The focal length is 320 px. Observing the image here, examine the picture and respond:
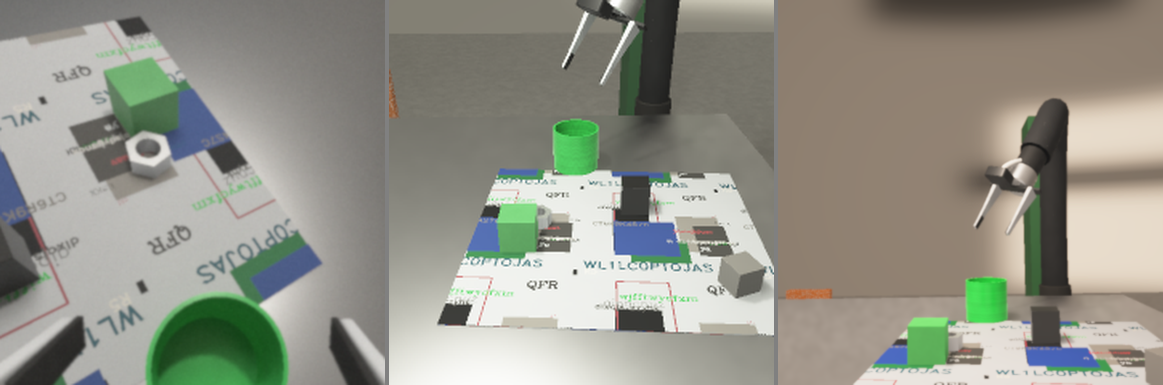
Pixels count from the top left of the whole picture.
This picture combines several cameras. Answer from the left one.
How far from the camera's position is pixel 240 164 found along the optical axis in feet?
1.145

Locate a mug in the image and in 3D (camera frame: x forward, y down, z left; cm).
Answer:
(220, 372), at (23.4, 14.3, -2.4)

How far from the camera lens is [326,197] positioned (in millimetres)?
333

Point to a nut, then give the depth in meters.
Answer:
(148, 145), 0.345 meters

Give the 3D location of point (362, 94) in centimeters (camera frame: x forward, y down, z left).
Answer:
(42.5, -13.4, -24.1)

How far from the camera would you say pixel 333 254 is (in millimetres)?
296

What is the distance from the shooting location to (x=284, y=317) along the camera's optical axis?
0.861ft

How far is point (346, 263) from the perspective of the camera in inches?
11.45

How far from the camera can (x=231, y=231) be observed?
1.002 feet

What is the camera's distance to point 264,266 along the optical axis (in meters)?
0.286

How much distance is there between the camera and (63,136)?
35.7 centimetres
